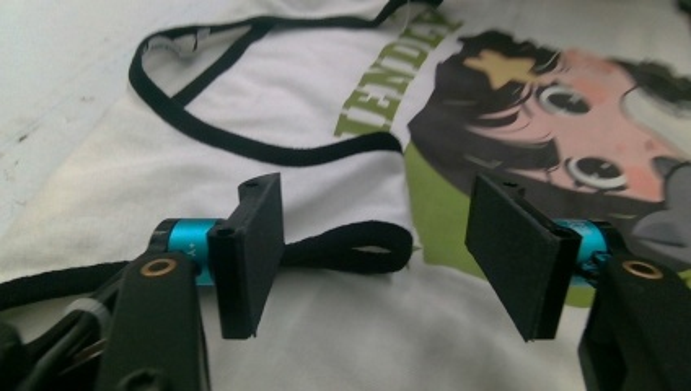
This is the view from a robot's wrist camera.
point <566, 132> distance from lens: 0.161 m
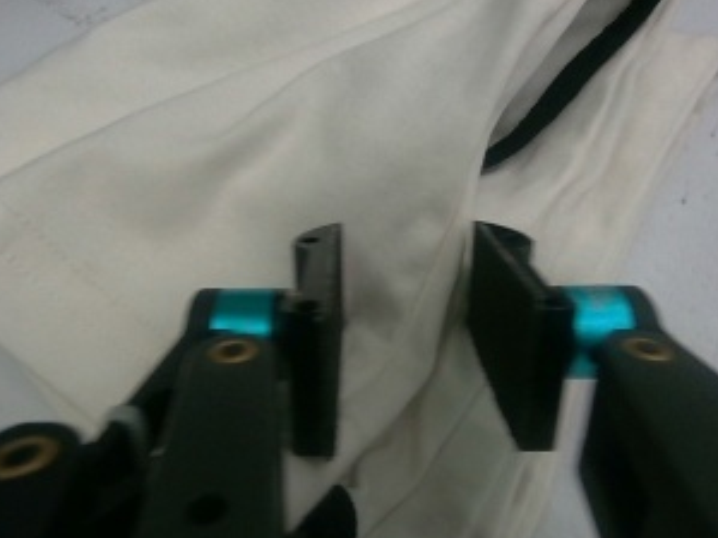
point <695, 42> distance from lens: 0.162 m
